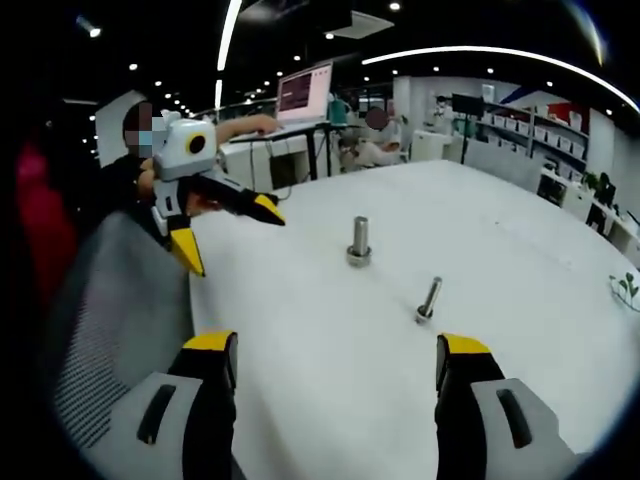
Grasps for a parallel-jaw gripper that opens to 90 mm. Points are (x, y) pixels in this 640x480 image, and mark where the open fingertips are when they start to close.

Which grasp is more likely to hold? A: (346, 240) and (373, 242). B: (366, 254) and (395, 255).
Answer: A

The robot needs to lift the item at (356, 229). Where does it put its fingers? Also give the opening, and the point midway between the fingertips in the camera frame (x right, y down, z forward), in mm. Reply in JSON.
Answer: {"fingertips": [[344, 236], [376, 242]], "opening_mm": 44, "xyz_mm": [44, -6, 281]}

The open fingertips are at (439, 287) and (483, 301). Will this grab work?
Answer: No

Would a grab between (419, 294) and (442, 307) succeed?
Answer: Yes

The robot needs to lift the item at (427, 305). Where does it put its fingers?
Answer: [[422, 291], [436, 311]]

